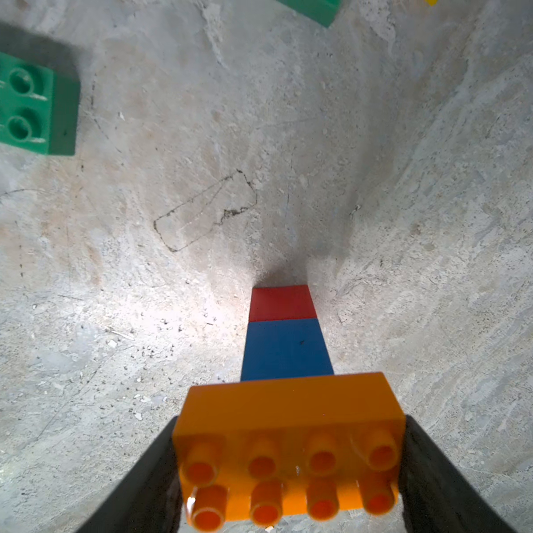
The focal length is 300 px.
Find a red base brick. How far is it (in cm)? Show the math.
Location: (282, 301)
Edges: (250, 305), (312, 301)
Span in the image = sqrt((312 - 250)**2 + (305 - 301)**2) = 62 px
True span ~ 3.2 cm
Distance = focal length * true span / span in the image = 300 * 3.2 / 62 = 15.5 cm
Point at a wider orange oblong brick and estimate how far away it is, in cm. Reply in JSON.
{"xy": [291, 405], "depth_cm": 8.5}
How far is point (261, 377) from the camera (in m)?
0.109
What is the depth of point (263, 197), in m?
0.154
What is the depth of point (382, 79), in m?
0.144
